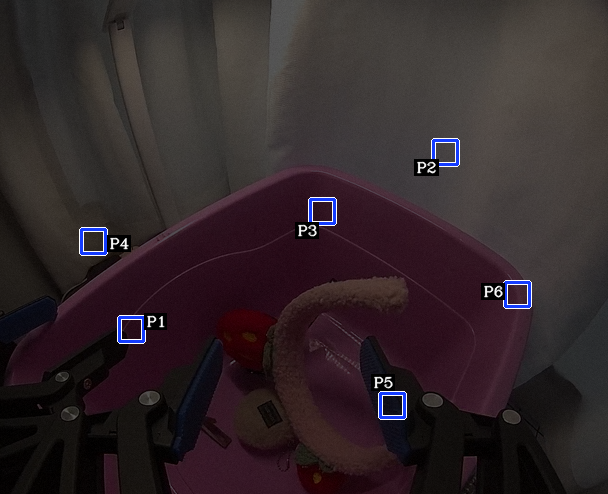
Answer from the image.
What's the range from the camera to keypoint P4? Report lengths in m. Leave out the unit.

0.423

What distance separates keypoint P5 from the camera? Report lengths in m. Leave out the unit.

0.074

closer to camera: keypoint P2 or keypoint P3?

keypoint P2

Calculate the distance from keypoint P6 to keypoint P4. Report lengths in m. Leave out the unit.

0.605

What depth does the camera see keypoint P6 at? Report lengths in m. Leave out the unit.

0.158

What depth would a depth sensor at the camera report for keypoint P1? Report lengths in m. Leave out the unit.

0.202

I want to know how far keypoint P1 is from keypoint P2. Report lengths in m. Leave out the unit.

0.319

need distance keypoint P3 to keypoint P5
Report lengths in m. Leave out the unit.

0.232

